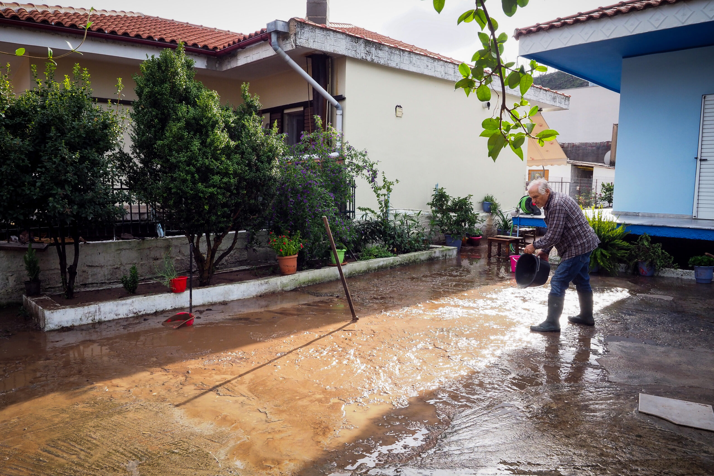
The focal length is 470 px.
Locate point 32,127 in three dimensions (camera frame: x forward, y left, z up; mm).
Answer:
(5828, 4012, 1367)

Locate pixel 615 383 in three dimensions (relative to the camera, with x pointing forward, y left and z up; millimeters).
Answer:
(4301, -2362, -1332)

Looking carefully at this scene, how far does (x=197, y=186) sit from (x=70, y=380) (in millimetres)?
3075

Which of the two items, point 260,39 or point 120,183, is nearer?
point 120,183

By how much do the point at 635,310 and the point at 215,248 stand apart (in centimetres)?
635

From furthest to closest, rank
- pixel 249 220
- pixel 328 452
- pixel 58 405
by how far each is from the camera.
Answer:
pixel 249 220, pixel 58 405, pixel 328 452

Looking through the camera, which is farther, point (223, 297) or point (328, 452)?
point (223, 297)

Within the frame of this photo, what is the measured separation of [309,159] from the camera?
8.73 m

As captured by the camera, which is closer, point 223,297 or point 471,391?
point 471,391

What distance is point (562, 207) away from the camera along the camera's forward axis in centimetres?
568

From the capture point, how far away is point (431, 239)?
39.4 feet

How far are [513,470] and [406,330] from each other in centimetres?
285

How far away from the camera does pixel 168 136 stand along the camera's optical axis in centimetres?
653

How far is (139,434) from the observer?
3.38 metres

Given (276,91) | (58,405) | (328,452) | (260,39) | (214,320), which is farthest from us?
(276,91)

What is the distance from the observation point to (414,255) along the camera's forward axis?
1051 cm

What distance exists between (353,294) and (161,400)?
4096mm

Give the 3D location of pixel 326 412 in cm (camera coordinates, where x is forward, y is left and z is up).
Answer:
(375, 25, -139)

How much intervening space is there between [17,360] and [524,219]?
9833 mm

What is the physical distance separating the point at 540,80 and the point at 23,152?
38285mm

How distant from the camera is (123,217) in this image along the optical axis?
7.07 m

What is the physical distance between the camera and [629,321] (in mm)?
6246

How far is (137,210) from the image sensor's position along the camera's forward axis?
9.13m
